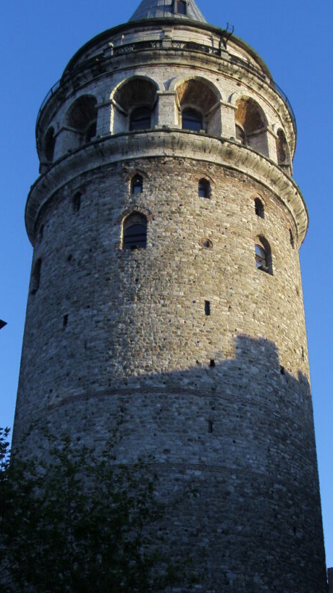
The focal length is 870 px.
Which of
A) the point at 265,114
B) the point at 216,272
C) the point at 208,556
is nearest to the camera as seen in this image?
the point at 208,556

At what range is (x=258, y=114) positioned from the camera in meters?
30.3

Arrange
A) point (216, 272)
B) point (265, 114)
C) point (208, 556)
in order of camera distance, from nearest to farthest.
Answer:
point (208, 556)
point (216, 272)
point (265, 114)

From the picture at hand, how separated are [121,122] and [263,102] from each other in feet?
17.6

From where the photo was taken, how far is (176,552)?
20271 mm

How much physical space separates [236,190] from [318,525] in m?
10.2

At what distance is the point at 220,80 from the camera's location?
96.1 feet

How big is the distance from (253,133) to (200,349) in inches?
404

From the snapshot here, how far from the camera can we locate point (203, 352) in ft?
76.3

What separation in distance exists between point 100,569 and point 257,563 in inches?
268

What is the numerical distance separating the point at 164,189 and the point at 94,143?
311cm

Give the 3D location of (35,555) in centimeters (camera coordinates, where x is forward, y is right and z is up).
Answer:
(1602, -237, -470)

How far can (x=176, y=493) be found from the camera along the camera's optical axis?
21.1 m

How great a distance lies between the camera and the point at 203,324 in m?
23.7

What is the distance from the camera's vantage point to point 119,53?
2942cm

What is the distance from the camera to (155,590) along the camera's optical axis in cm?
1604

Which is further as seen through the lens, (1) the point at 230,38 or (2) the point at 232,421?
(1) the point at 230,38

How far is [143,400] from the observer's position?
73.4 ft

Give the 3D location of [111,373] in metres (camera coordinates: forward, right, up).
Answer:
(22.98, -1.43, -2.03)

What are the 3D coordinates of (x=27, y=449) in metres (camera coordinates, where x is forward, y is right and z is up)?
(23.88, -3.79, -4.15)

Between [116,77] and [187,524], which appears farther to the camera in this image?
[116,77]

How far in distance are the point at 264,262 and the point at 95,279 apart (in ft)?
17.7
